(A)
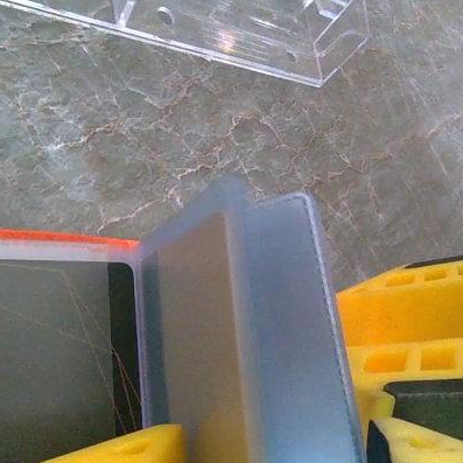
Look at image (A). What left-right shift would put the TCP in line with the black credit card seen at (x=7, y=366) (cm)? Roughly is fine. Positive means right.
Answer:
-7
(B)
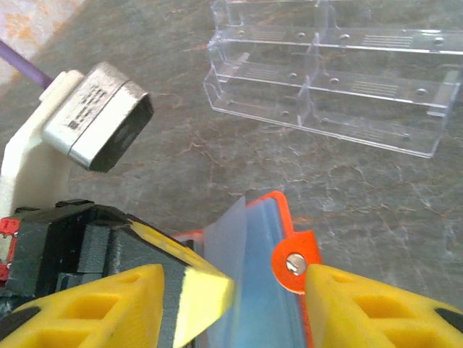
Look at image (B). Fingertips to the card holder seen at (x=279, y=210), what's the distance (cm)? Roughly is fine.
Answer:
10
